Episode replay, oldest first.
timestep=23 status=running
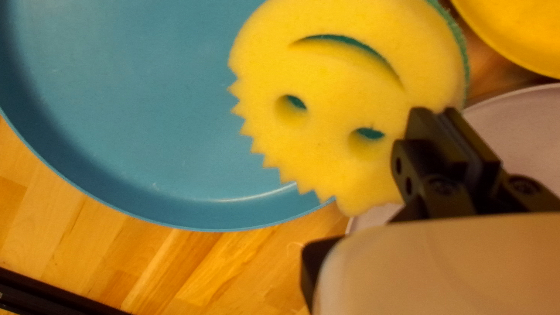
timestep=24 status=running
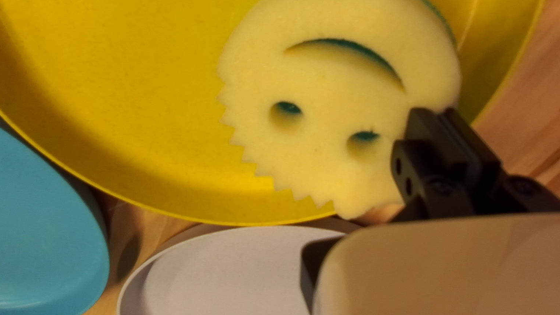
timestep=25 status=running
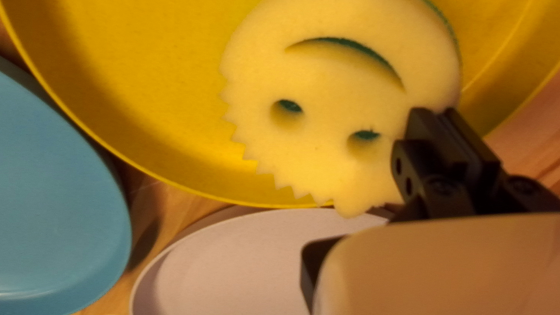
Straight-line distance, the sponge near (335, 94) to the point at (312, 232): 15.0 centimetres.
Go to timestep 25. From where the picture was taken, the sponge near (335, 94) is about 15.6 centimetres away.
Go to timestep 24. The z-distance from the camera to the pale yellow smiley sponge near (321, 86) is 15.5 centimetres.
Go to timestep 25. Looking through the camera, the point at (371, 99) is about 15.4 centimetres away.
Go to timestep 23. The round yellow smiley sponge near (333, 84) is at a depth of 15.4 centimetres.
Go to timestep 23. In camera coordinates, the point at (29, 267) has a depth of 32.3 centimetres.
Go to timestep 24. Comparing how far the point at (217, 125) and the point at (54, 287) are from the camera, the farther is the point at (54, 287).
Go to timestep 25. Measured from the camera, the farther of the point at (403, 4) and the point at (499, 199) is the point at (403, 4).
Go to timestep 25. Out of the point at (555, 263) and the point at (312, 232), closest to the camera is the point at (555, 263).
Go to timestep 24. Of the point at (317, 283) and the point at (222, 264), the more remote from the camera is the point at (222, 264).
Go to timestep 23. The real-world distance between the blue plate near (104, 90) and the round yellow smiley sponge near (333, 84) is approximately 15.8 centimetres.
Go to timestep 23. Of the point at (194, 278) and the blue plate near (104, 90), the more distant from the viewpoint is the point at (194, 278).
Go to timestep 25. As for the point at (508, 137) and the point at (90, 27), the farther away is the point at (508, 137).
